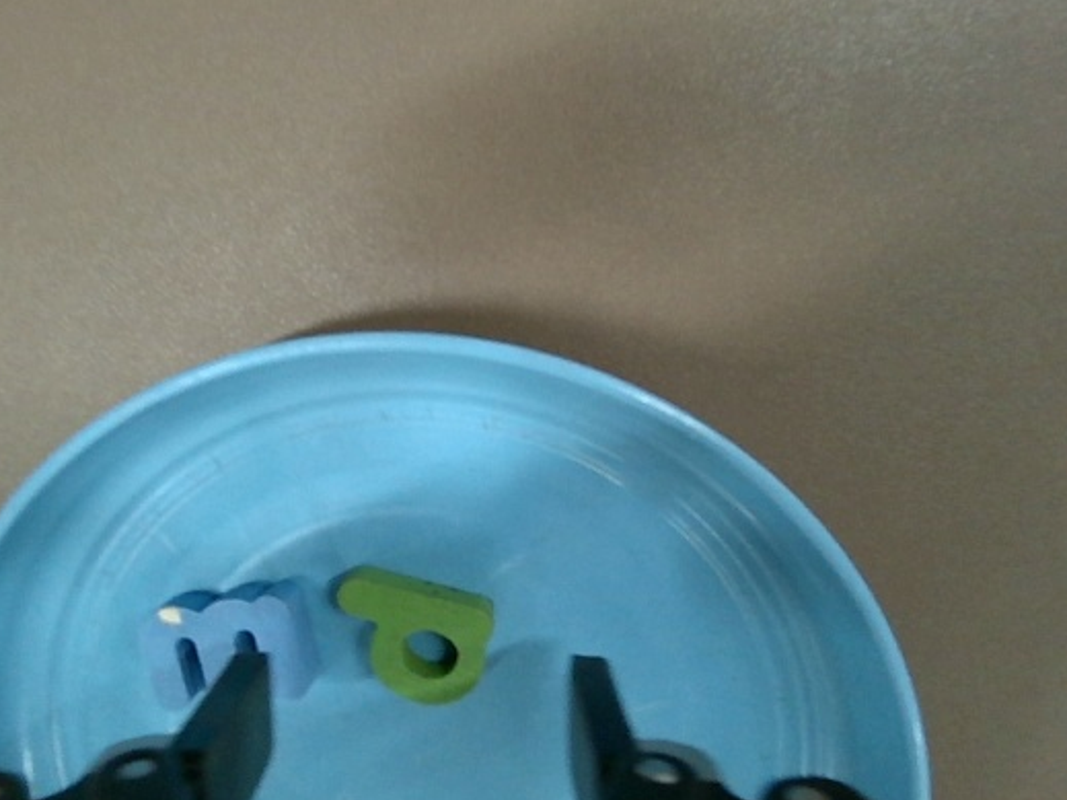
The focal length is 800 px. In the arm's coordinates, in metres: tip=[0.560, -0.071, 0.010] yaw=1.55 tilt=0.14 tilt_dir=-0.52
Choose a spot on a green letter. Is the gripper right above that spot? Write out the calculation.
Green letter: pixel (416, 632)
Where the gripper would land: (418, 712)
Error right in the picture ≈ -0.001 m
Error up in the picture ≈ 0.017 m
Picture right, in the arm's axes = (cos(yaw), sin(yaw)) = (cos(1.55), sin(1.55)) = (0.021, 1.000)
Picture up, in the arm's axes = (-sin(yaw), cos(yaw)) = (-1.000, 0.021)
Move = error right * picture right + error up * picture up = -0.001 * (0.021, 1.000) + 0.017 * (-1.000, 0.021) = (-0.017, -0.001) m
Goal = tip + move = (0.560, -0.071) + (-0.017, -0.001) = (0.543, -0.072) m
Length of the move = sqrt((-0.017)^2 + (-0.001)^2) = 0.017 m
Lined up (within 0.02 m)? 0.017 < 0.02, so yes
